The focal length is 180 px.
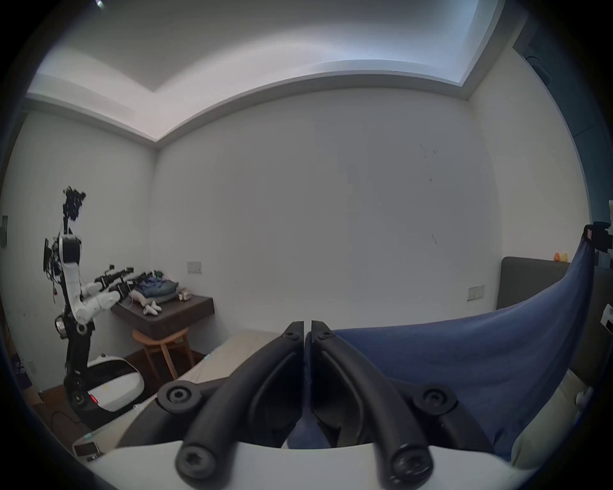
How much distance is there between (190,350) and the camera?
1120 millimetres

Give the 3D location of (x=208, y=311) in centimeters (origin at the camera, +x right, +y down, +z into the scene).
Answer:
(-78.2, 52.5, 124.9)

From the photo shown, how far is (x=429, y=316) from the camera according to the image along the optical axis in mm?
971

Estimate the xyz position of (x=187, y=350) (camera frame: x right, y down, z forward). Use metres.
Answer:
(-0.950, 0.835, 1.082)

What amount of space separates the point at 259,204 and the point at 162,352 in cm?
119.2

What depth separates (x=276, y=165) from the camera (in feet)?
3.837

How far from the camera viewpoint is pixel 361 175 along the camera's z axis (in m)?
1.054

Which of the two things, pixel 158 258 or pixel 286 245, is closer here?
pixel 286 245

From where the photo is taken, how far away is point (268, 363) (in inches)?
2.59

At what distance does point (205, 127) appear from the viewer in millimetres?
1323

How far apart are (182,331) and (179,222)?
956mm

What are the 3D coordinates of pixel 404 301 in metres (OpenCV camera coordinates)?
(0.620, 0.351, 1.010)

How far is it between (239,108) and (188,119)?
53.2 cm

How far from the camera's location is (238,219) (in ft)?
4.060

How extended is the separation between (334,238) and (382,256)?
0.313m

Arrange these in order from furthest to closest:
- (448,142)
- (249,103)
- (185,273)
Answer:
(185,273)
(249,103)
(448,142)

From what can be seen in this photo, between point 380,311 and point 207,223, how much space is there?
141.7cm

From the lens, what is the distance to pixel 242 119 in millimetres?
1232

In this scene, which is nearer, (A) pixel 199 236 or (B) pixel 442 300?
(B) pixel 442 300

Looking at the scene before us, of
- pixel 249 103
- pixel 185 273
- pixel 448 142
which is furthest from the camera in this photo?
pixel 185 273

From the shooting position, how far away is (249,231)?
47.99 inches

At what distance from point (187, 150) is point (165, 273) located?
1.240 m

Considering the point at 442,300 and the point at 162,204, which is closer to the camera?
the point at 442,300
